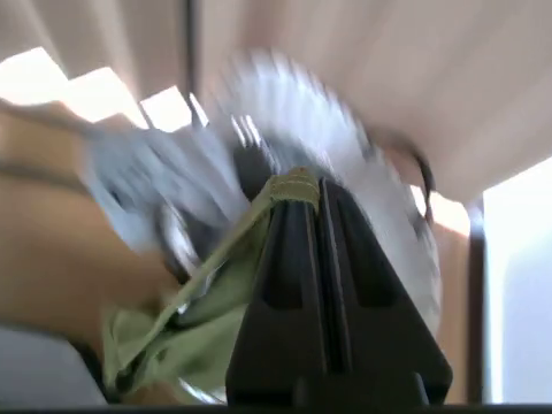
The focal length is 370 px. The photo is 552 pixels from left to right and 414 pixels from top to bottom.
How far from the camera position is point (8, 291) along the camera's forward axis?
2.547 feet

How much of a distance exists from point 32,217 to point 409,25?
864 mm

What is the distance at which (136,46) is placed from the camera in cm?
83.4

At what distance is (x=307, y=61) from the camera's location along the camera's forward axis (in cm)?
76.2

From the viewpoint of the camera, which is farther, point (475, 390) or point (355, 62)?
point (475, 390)

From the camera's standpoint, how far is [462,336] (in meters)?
0.97

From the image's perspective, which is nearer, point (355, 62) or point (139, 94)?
point (355, 62)

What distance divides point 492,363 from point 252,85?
2.881 feet

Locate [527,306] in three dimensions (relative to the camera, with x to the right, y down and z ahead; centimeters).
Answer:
(57.6, 22.8, 83.2)

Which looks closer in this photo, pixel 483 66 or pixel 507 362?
pixel 483 66

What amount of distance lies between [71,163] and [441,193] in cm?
98.5

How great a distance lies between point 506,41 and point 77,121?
0.94 metres

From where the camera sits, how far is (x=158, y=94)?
961 mm

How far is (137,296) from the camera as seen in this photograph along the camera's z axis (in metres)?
0.82

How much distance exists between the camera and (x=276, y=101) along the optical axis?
63.9 cm

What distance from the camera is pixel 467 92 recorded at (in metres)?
0.75

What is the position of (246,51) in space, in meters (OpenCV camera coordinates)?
(-0.059, -0.319, 0.768)

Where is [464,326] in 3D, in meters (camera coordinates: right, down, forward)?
(0.505, 0.319, 0.983)

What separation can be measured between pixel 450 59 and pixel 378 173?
33.0cm

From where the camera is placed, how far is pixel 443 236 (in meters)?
1.07

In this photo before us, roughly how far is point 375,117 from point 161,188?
59.7 cm
